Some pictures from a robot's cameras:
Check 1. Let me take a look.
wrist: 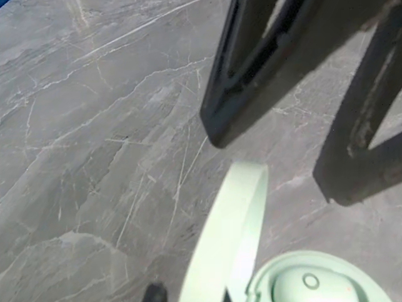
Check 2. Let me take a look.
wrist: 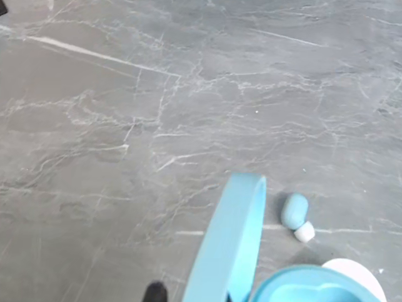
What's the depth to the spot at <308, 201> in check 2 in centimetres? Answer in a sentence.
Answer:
The photo places the spot at <308, 201> in check 2 at a depth of 29.1 cm.
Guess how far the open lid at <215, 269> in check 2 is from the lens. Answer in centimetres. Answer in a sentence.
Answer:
The open lid at <215, 269> in check 2 lies at roughly 9.1 cm from the camera.
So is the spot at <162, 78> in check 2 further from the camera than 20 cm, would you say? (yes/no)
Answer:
Yes.
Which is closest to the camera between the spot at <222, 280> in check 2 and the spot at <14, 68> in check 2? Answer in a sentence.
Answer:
Checking the spot at <222, 280> in check 2 against the spot at <14, 68> in check 2, the one with less depth is the spot at <222, 280> in check 2.
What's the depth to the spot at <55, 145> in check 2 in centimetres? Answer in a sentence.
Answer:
Relative to the camera, the spot at <55, 145> in check 2 sits at a depth of 29.6 cm.
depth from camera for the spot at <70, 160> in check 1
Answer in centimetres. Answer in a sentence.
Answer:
The camera is separated from the spot at <70, 160> in check 1 by 42.4 cm.
